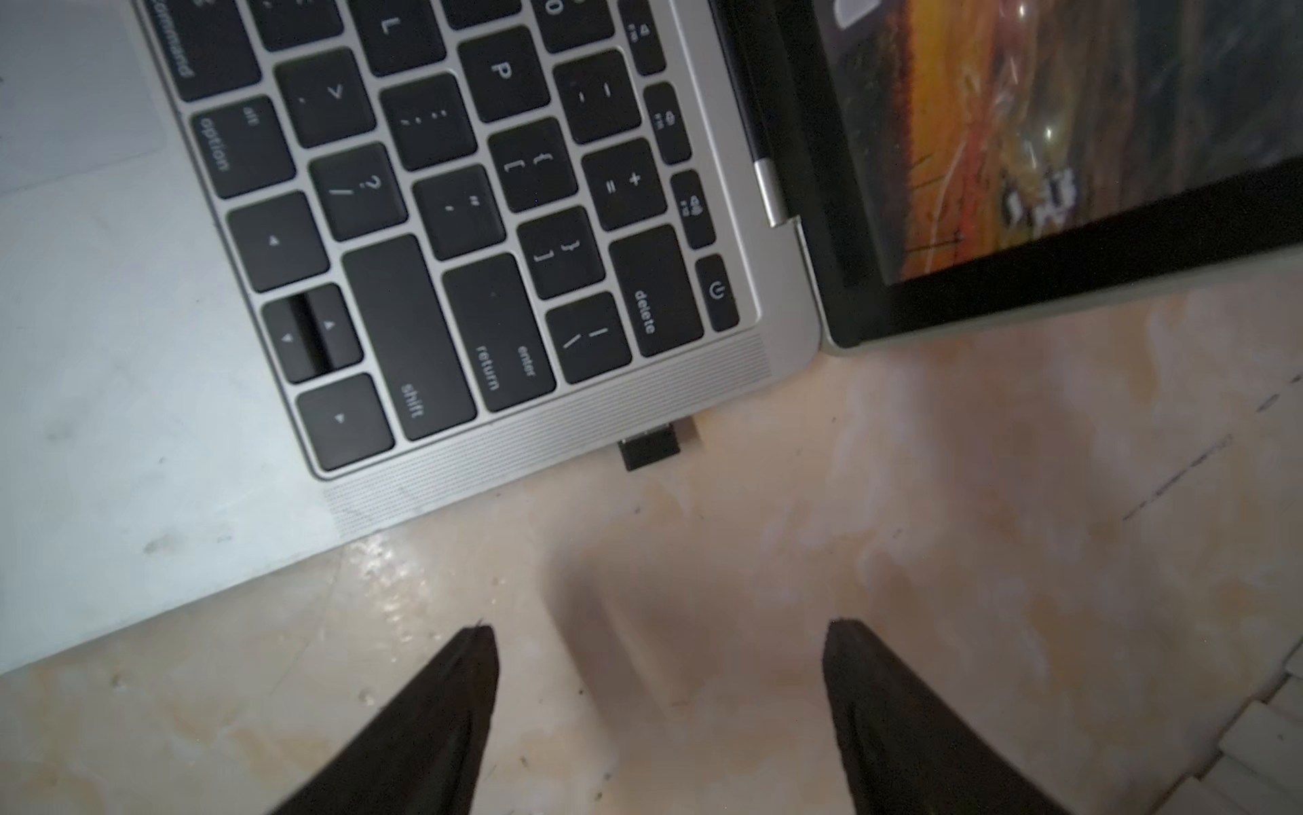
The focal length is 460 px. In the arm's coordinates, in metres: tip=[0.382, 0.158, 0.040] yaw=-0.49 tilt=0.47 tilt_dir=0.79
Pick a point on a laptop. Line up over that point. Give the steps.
Laptop: at (395, 247)
Where the gripper would land: (644, 606)
Gap right in the picture ≈ -0.057 m
Gap up in the picture ≈ 0.081 m
Picture right, in the arm's axes = (cos(yaw), sin(yaw)) = (cos(-0.49), sin(-0.49)) = (0.882, -0.471)
Picture up, in the arm's axes = (-sin(yaw), cos(yaw)) = (0.471, 0.882)
Move = gap right * picture right + gap up * picture up = -0.057 * (0.882, -0.471) + 0.081 * (0.471, 0.882) = (-0.012, 0.098) m
New position = tip + move = (0.382, 0.158) + (-0.012, 0.098) = (0.370, 0.256) m
Distance to move = sqrt((-0.012)^2 + 0.098^2) = 0.099 m
Lined up to begin with (within 0.02 m)? 0.099 >= 0.02, so no
